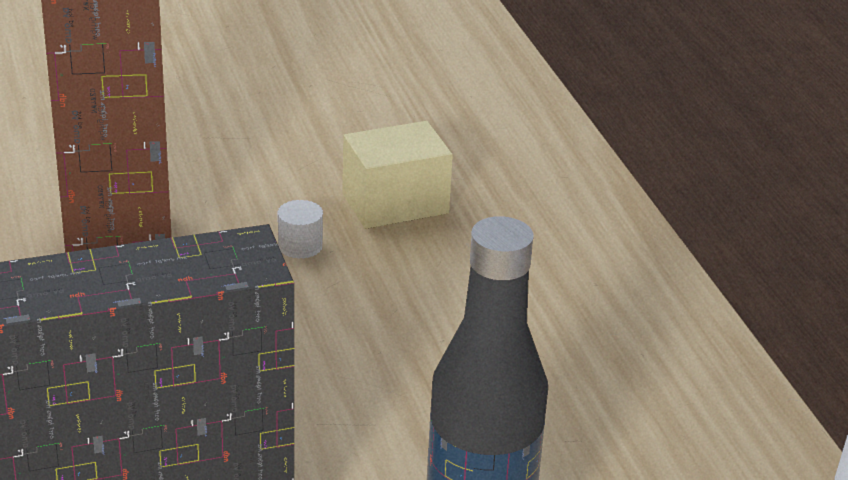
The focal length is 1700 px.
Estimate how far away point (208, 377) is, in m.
0.874
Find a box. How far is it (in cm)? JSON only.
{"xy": [396, 174], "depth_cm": 121.7}
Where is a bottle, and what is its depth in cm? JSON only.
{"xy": [491, 369], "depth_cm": 84.7}
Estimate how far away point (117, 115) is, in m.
1.105
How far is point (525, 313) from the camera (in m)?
0.845
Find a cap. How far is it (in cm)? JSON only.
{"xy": [300, 229], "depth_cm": 118.7}
